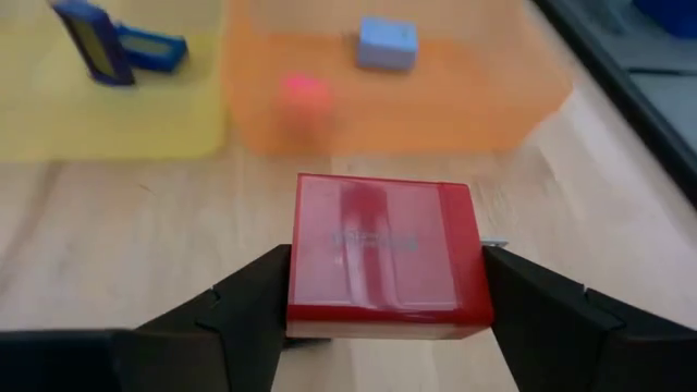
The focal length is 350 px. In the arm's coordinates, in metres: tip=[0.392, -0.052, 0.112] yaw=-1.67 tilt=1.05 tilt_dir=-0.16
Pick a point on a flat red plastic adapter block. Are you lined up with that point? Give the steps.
Flat red plastic adapter block: at (383, 253)
Spot straight below the gripper: (383, 258)
Offset right in the picture: about -0.002 m
Offset up in the picture: about -0.004 m
Picture right, in the arm's axes = (cos(yaw), sin(yaw)) = (cos(-1.67), sin(-1.67)) = (-0.099, -0.995)
Picture up, in the arm's axes = (-sin(yaw), cos(yaw)) = (0.995, -0.099)
Move = offset right * picture right + offset up * picture up = -0.002 * (-0.099, -0.995) + (-0.004) * (0.995, -0.099) = (-0.004, 0.002) m
Target = tip + move = (0.392, -0.052) + (-0.004, 0.002) = (0.388, -0.050) m
Distance to move = sqrt((-0.004)^2 + 0.002^2) = 0.004 m
Lined up (within 0.02 m)? 0.004 < 0.02, so yes
